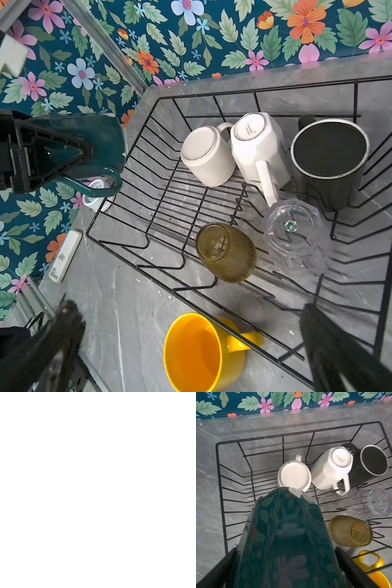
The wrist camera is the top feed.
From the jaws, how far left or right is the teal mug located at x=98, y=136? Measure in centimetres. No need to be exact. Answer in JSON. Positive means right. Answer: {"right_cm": -11}
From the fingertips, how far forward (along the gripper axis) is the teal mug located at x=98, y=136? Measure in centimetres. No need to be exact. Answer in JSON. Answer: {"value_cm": 21}
